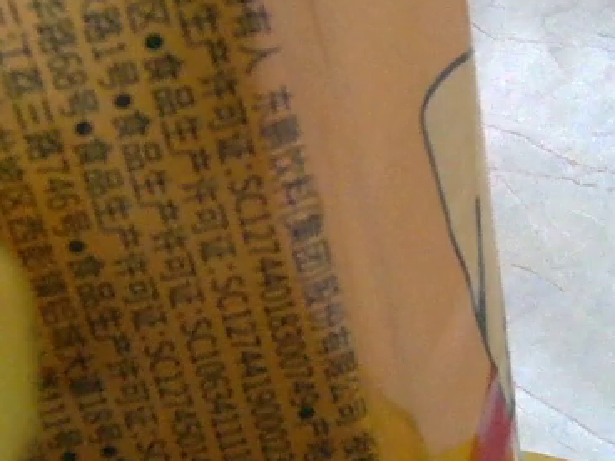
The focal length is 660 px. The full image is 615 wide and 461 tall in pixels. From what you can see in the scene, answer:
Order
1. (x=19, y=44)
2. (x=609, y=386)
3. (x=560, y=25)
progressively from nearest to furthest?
1. (x=19, y=44)
2. (x=609, y=386)
3. (x=560, y=25)

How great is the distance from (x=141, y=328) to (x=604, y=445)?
0.209 meters

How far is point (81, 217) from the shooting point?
0.149 ft

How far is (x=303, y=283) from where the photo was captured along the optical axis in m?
0.049

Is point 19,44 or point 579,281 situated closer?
point 19,44

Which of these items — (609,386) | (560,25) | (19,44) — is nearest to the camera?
(19,44)

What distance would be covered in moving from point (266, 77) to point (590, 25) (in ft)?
0.728

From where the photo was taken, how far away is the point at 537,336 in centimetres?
23.1

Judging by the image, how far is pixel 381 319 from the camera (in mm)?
51

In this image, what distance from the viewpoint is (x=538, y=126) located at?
0.239 meters

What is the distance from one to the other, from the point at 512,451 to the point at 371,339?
2.4cm

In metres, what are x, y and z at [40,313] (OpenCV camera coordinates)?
(-0.020, 0.006, 0.047)

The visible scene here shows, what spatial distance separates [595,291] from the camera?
0.731 feet

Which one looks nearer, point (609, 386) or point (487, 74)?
point (609, 386)

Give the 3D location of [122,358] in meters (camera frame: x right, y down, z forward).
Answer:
(-0.014, 0.010, 0.049)

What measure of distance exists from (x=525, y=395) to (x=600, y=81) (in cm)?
11.1

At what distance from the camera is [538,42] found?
0.795 feet

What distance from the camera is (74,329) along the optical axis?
48 mm

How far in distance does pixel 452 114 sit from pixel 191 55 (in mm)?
25

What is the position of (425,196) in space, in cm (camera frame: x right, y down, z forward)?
(1.0, -0.3, 5.5)

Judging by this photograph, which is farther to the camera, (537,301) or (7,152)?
(537,301)

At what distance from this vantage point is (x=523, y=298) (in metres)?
0.234
